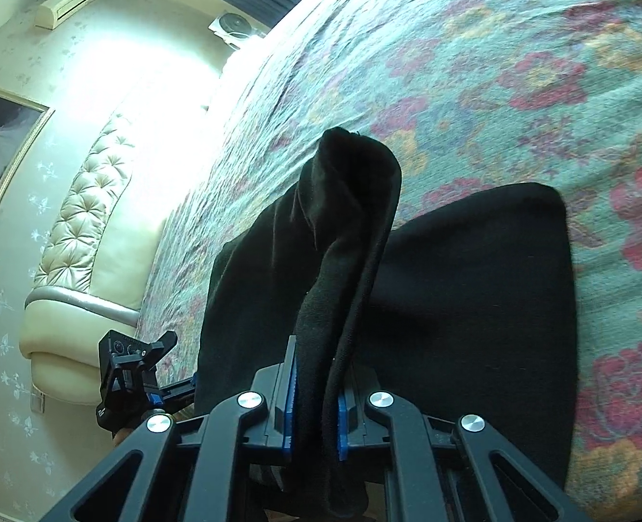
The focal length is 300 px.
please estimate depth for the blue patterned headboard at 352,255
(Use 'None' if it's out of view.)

None

Tell me how far into the scene the black pants at 475,294 sits, measured from the camera. (Use 'None' if it's out of view.)

About 5 inches

Give me the depth of the spot at 184,82.

About 62 inches

